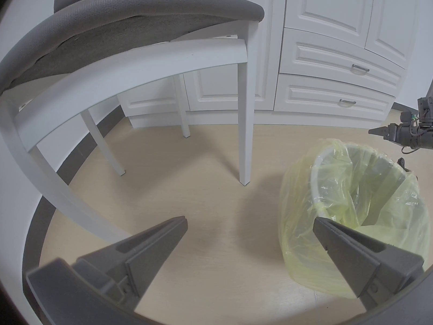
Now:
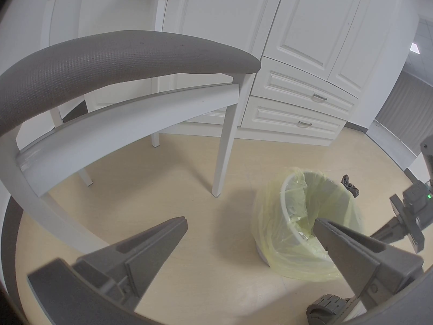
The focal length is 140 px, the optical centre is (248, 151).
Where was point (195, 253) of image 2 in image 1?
[214, 246]
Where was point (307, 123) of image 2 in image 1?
[349, 101]
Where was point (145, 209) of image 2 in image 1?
[169, 196]
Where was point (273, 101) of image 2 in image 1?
[307, 76]
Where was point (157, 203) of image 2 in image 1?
[182, 190]
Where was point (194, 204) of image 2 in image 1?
[219, 192]
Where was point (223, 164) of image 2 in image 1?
[245, 143]
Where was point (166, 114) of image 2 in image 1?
[142, 66]
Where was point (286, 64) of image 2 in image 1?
[313, 33]
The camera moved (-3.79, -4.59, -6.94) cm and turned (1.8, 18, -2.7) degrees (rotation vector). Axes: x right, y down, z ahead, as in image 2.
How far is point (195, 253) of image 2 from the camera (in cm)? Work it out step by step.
Same point in image 1: (214, 246)
Lens distortion: too large to triangulate
Depth by eye ≈ 31.9 cm
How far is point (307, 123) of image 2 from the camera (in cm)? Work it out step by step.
Same point in image 1: (349, 101)
Lens distortion: too large to triangulate
Depth by eye ≈ 83.4 cm
